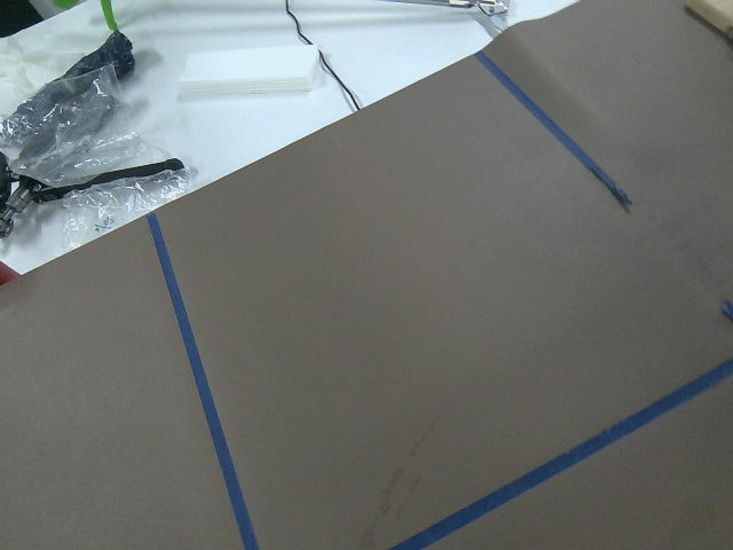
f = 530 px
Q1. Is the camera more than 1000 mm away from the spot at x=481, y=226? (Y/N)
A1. N.

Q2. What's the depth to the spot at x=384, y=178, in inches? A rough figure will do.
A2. Roughly 21 in.

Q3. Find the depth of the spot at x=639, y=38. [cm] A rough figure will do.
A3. Roughly 56 cm.

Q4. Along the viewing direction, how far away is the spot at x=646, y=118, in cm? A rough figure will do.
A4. Roughly 51 cm.

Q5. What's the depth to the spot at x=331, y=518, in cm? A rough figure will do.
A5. Roughly 39 cm.

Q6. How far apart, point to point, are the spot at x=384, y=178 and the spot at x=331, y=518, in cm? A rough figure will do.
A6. Roughly 31 cm.

